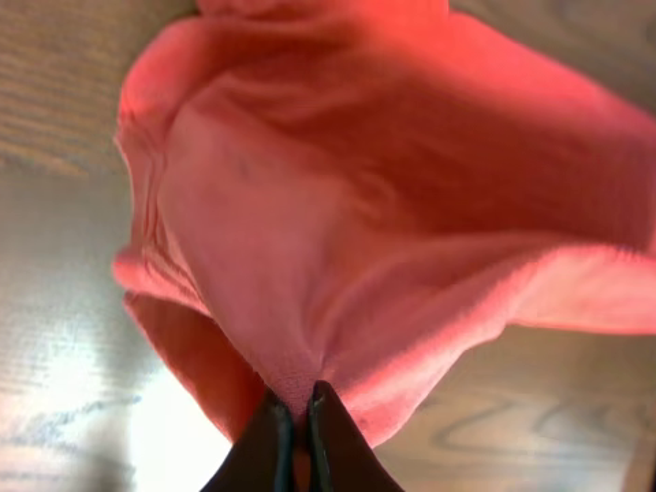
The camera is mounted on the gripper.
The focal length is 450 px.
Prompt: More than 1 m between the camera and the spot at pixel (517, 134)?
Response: Nope.

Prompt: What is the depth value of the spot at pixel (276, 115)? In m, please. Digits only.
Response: 0.356

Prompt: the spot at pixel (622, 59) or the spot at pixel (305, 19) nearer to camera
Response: spot at pixel (305, 19)

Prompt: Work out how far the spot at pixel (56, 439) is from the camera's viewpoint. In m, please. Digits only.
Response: 0.357

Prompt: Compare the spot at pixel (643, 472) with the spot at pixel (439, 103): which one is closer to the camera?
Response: spot at pixel (439, 103)

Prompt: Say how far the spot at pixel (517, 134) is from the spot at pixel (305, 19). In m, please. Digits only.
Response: 0.241

